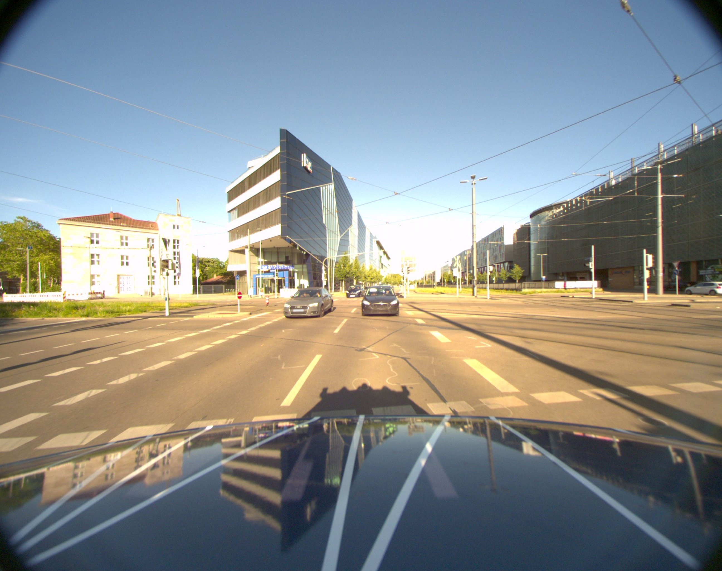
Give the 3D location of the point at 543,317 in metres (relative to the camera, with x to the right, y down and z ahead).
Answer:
(8.25, 1.31, 11.56)

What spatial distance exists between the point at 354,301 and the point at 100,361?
1851 centimetres

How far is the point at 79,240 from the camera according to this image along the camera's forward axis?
137 ft

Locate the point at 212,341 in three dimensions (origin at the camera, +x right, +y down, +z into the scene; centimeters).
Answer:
(-466, 166, 790)

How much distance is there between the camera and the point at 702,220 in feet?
122

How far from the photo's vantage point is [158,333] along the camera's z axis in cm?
975

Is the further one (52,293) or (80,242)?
(80,242)

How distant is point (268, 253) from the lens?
148ft

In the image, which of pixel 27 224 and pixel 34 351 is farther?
pixel 27 224

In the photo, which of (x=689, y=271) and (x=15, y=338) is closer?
(x=15, y=338)

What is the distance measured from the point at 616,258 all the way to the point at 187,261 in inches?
3443

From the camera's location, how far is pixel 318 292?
43.3ft

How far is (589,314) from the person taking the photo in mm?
12271

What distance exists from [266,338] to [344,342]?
8.99 feet

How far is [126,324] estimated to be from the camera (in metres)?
12.1

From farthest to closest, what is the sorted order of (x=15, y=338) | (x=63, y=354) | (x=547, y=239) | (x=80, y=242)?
1. (x=547, y=239)
2. (x=80, y=242)
3. (x=15, y=338)
4. (x=63, y=354)

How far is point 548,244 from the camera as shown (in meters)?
78.1

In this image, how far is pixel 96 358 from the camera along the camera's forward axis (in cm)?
653

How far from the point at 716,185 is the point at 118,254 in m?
96.7

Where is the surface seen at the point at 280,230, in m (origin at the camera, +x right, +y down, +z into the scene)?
(-11.04, -7.65, 33.98)

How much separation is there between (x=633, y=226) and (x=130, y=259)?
94.6 m

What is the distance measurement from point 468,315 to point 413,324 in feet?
13.5

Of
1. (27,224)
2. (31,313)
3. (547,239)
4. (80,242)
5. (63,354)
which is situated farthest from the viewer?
(547,239)
